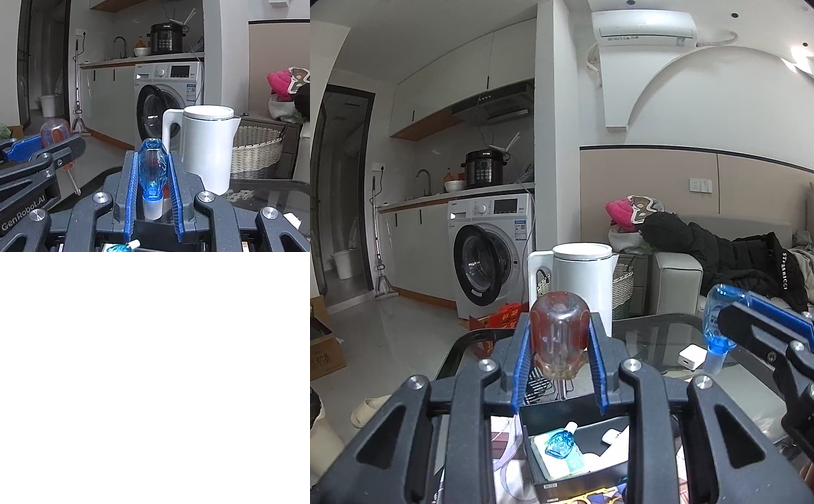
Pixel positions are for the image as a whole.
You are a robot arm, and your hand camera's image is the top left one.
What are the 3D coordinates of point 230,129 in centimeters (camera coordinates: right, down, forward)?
(18.6, 1.0, 49.5)

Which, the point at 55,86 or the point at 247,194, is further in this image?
the point at 55,86

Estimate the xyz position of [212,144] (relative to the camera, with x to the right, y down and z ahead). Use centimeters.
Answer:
(13.8, 4.7, 49.3)

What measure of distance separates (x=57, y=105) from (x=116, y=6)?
2012 millimetres

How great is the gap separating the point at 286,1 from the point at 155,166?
174.4 centimetres

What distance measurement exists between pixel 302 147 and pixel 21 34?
300.2cm

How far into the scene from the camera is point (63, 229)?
0.069 metres

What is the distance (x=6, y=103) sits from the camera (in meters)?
1.433

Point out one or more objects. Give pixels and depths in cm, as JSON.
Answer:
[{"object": "small blue bottle", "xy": [152, 170], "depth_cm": 11.9}]

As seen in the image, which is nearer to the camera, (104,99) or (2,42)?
(2,42)

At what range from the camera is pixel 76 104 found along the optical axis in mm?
2530

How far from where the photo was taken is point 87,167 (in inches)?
66.51

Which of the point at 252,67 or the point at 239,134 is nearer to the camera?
the point at 239,134

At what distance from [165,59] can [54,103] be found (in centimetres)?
263.6

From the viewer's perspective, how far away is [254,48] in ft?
4.855

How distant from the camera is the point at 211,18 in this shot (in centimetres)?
114.3

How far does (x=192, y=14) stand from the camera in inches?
59.64

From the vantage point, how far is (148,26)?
2.238m
